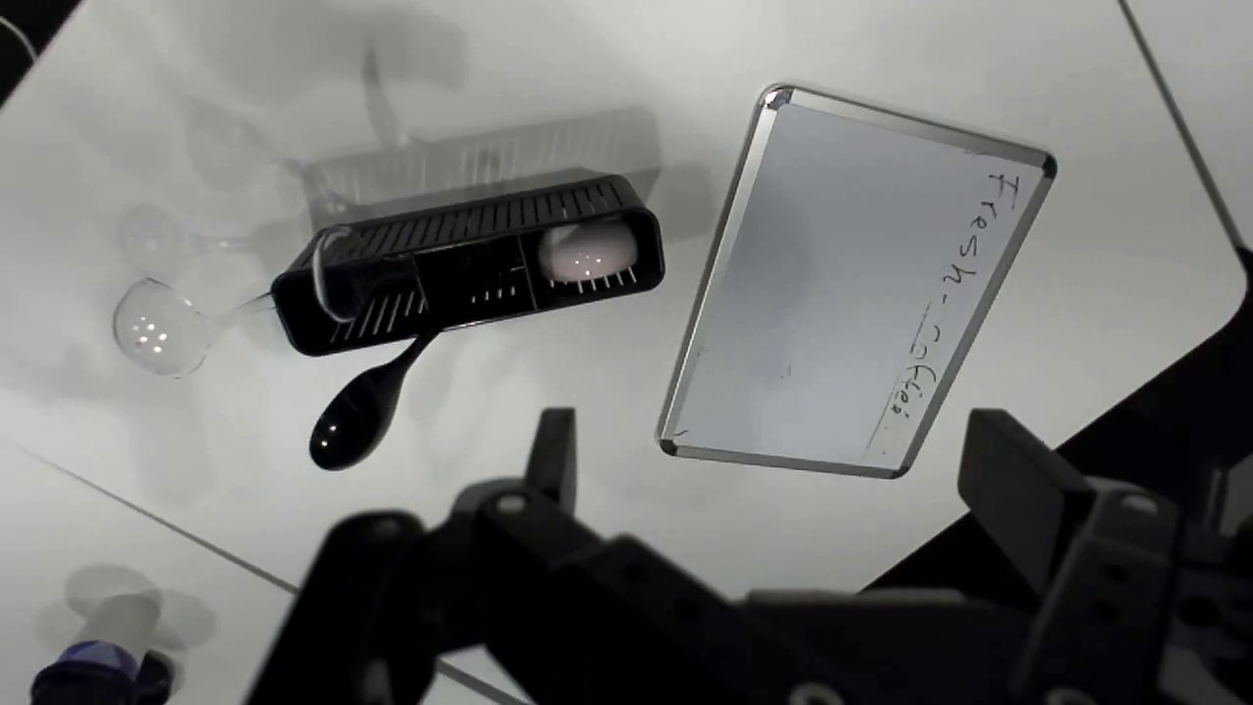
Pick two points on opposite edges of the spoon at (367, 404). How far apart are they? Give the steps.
True size ≈ 11.2 cm
Edge pixels: (321, 467), (420, 335)
Apparent size = √((420 − 321)² + (467 − 335)²) = 165 px
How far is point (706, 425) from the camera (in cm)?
72.6
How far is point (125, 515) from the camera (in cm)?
65.8
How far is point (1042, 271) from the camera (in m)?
0.702
